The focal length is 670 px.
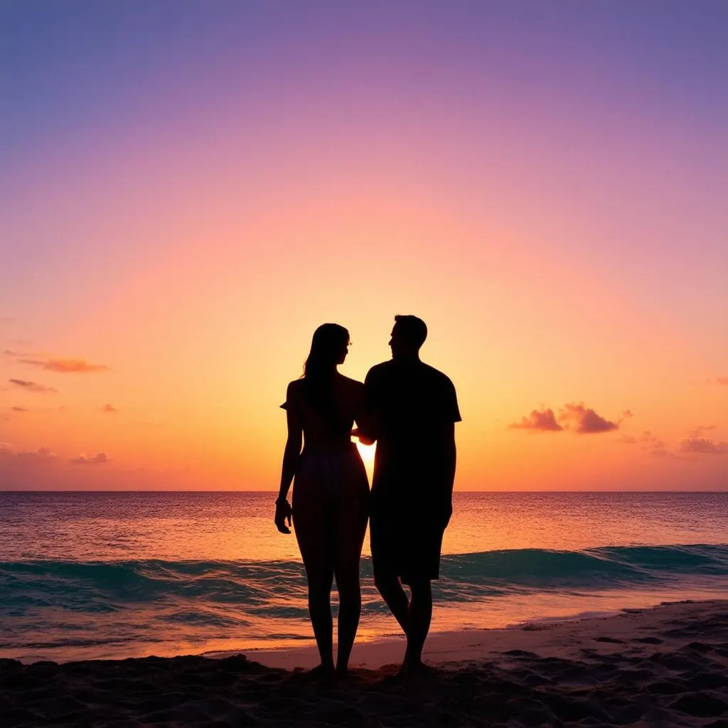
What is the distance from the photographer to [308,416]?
4445mm

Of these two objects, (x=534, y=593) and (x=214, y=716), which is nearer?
(x=214, y=716)

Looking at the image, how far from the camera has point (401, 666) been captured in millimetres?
4703

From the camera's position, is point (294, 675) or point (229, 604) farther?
point (229, 604)

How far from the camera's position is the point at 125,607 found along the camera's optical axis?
11062mm

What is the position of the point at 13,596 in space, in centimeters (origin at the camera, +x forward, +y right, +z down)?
(1161, -609, 403)

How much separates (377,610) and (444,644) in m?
2.81

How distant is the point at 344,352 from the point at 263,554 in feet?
48.0

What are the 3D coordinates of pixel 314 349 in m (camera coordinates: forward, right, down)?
(4.42, -0.33, -0.10)

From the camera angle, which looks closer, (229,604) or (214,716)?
(214,716)

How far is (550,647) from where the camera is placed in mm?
6074

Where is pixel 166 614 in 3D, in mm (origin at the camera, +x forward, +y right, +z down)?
(10273, -3032, 3851)

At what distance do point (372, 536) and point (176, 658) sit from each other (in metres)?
2.13

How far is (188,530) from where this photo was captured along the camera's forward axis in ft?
109

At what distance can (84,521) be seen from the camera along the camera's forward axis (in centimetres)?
4175

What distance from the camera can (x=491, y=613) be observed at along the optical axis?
1012 centimetres

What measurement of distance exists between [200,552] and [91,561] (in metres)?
3.80

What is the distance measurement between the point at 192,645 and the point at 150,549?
14.8 metres

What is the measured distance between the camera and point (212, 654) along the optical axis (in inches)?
265

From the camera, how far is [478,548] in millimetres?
20719

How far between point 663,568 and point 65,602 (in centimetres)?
1461

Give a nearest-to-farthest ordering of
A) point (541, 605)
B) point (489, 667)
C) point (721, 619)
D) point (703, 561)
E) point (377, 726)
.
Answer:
point (377, 726), point (489, 667), point (721, 619), point (541, 605), point (703, 561)

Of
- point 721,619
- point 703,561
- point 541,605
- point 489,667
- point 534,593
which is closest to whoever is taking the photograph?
point 489,667
